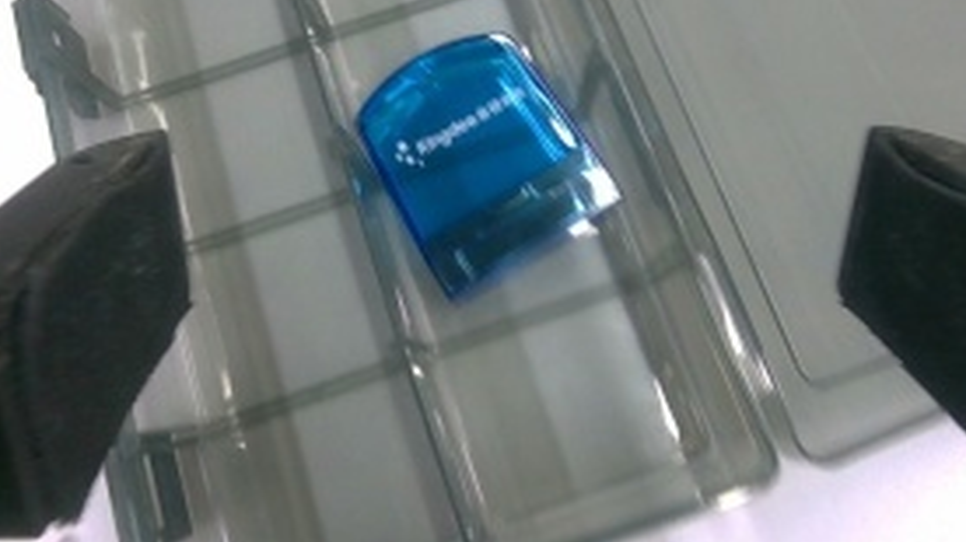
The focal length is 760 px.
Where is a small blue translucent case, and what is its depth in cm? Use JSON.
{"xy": [491, 173], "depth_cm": 18.7}
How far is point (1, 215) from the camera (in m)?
0.074
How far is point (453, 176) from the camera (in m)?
0.188
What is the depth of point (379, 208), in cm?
21.0
